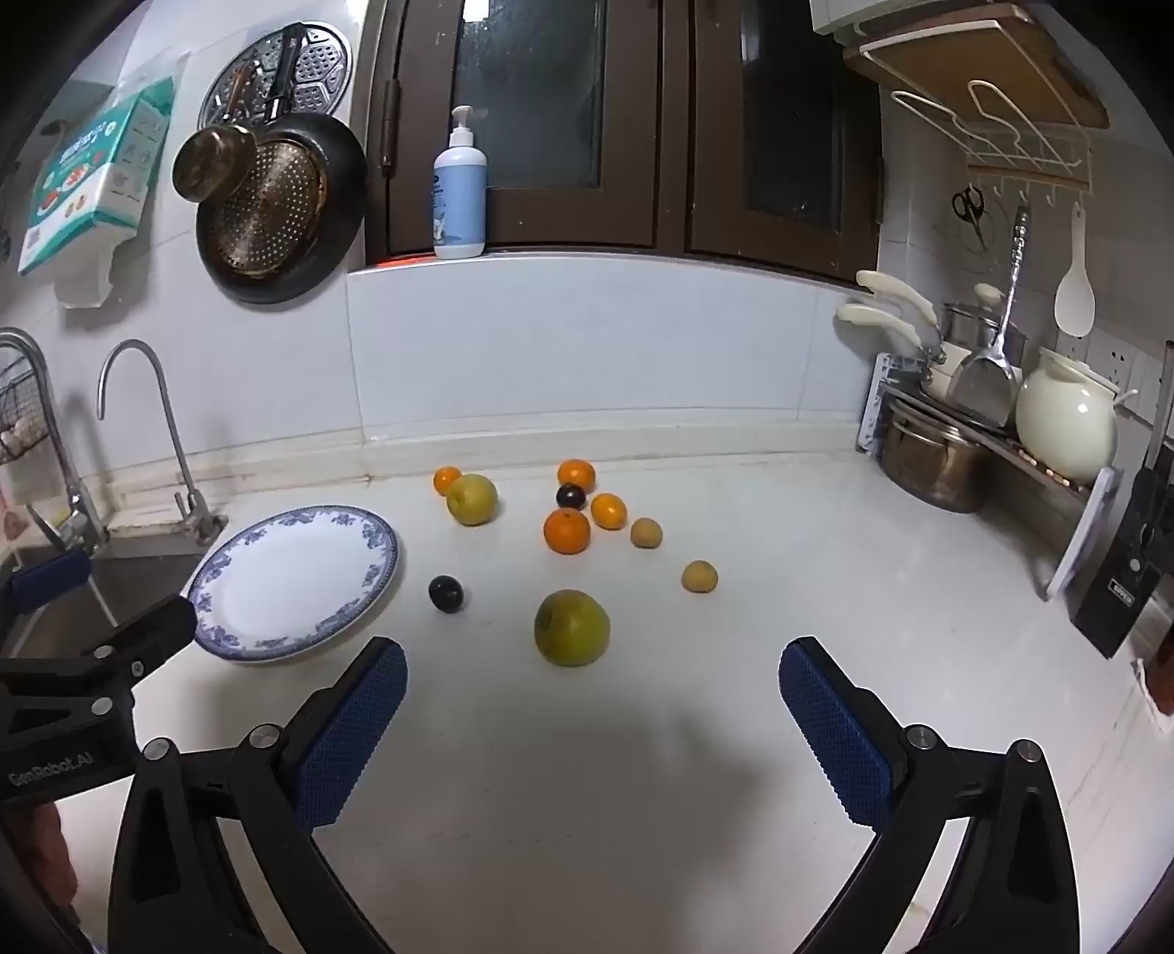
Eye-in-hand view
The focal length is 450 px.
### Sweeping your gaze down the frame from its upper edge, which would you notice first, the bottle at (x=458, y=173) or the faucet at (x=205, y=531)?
The bottle.

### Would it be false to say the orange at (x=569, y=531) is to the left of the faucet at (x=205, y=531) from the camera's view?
Yes.

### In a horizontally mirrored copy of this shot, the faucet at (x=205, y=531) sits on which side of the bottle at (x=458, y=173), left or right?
Right.

